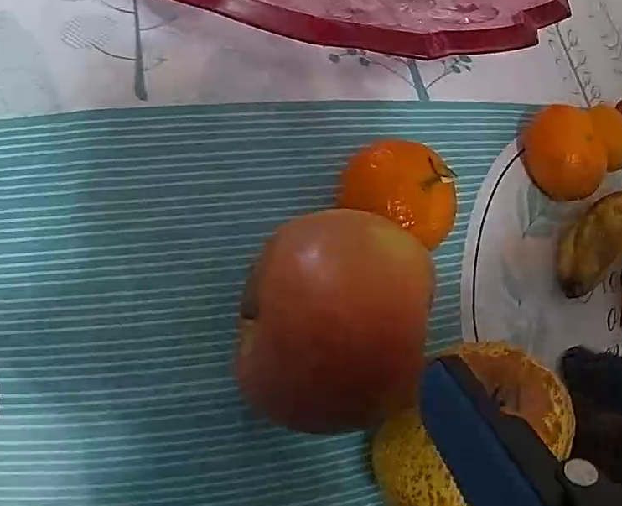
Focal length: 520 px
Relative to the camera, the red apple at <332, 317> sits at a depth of 5.1 in.
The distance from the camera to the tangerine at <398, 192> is 6.8 in.
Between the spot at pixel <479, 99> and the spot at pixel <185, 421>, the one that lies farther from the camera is the spot at pixel <479, 99>.
